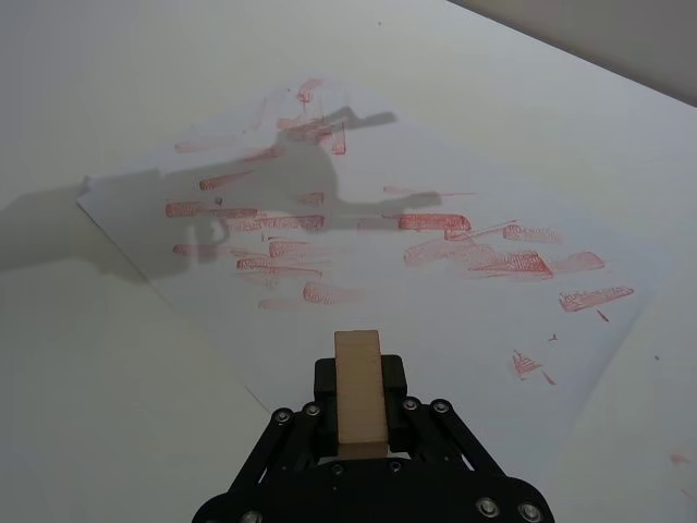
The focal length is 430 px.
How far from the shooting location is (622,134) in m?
0.29

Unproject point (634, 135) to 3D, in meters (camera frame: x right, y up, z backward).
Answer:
(0.193, 0.085, -0.286)

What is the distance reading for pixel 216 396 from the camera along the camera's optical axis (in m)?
0.22

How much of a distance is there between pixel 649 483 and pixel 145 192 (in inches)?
13.19

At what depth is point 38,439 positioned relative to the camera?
0.727 ft

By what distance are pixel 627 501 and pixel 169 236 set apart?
284 millimetres

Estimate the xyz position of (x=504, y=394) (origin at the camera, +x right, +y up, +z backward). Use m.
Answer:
(0.079, -0.067, -0.214)

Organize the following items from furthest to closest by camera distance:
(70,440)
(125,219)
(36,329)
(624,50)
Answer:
1. (624,50)
2. (125,219)
3. (36,329)
4. (70,440)

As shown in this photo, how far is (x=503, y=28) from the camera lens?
366 millimetres

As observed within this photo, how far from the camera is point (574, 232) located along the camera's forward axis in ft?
0.82

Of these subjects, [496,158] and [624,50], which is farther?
[624,50]

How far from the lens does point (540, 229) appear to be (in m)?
0.25

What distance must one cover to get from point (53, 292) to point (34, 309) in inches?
0.58

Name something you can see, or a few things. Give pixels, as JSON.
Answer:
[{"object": "stamp", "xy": [358, 376]}]

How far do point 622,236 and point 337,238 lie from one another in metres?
0.17

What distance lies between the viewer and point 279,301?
0.805 feet

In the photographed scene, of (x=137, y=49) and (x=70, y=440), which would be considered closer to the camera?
(x=70, y=440)

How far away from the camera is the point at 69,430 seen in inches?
8.77
